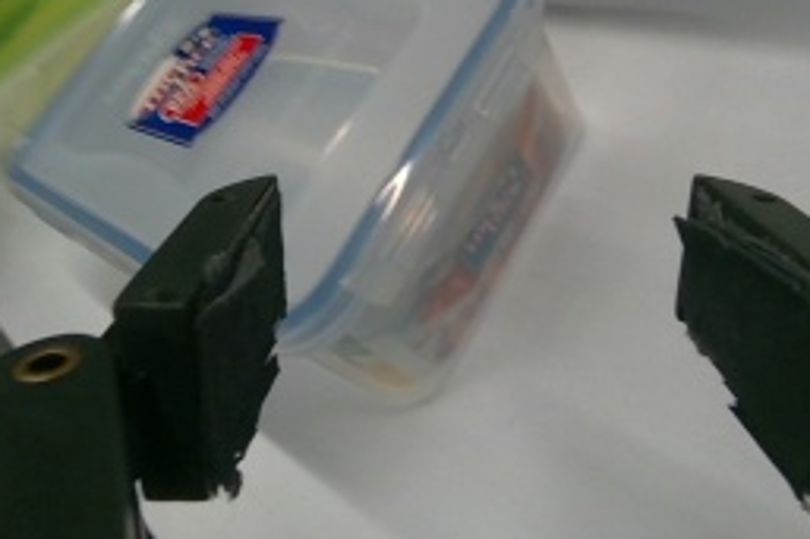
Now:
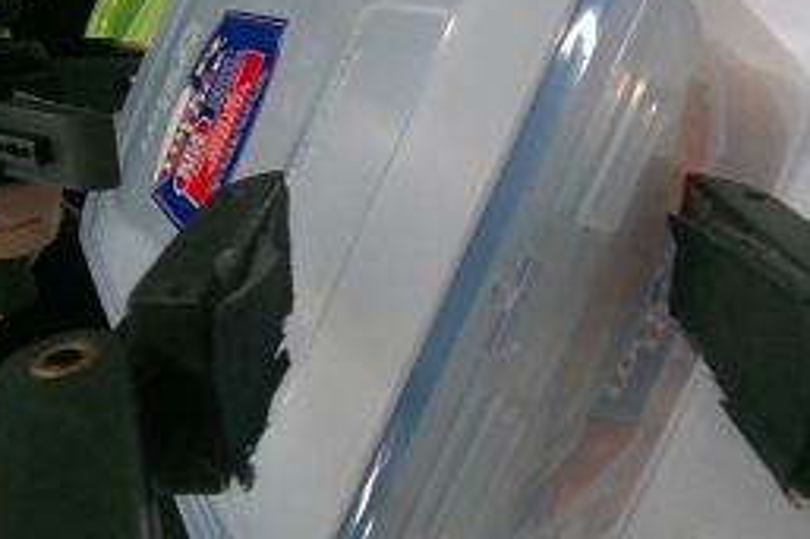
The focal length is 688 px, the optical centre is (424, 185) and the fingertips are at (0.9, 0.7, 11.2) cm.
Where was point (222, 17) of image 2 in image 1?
[210, 15]
